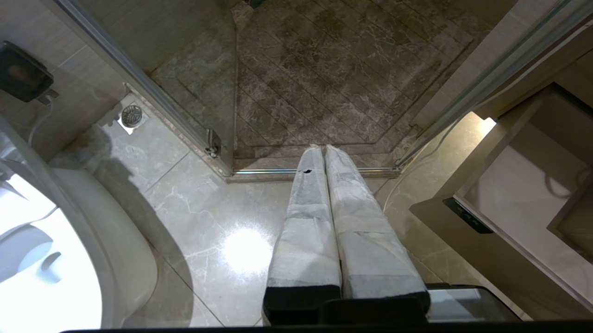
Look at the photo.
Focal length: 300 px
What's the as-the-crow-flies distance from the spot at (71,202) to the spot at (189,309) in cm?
47.6 cm
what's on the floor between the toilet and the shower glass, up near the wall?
a small round floor drain
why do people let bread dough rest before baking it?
resting lets the yeast make gas so the dough rises and the bread turns out lighter.
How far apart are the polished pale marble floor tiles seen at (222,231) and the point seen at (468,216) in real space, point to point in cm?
72.8 cm
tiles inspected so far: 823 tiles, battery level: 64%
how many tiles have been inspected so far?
823 tiles
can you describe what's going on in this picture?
it's a view down at a bathroom floor, with a white toilet on the left and a glass shower enclosure with brown stone-look flooring at the top. the gripper's two long pale fingers, which look wrapped in white material, reach in from the bottom. on the right there's an open cabinet or drawer, and a bright light reflects off the shiny floor tiles.
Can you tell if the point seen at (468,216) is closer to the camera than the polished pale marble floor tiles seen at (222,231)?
yes
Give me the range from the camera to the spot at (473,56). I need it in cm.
67.6 cm
